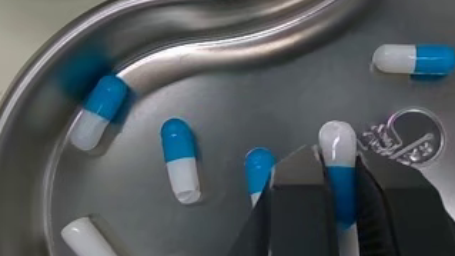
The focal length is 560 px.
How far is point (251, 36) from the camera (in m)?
0.148
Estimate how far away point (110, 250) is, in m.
0.136
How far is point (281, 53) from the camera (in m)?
0.148
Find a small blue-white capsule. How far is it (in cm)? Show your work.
Position in the image: (101, 106)
Edges: (76, 146), (118, 79)
Size in the image = √((118 − 76)² + (146 − 79)²) = 79 px
Actual size ≈ 2.0 cm
Distance = focal length × actual size / size in the image = 560 × 2.0 / 79 = 14.2 cm
